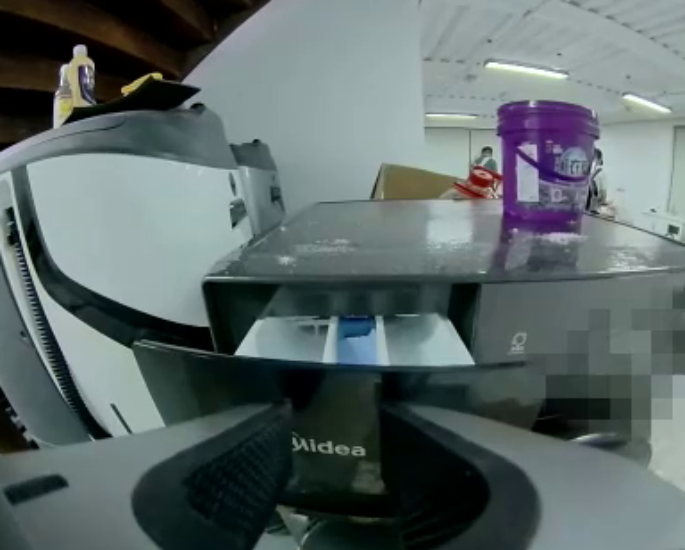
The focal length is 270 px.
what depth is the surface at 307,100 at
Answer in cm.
135.4
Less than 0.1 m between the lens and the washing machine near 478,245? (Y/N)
N.
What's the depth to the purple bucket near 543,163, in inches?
12.9
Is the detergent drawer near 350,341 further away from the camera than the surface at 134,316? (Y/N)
N.
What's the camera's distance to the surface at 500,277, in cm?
17.0
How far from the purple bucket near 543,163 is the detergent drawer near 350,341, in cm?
38.4
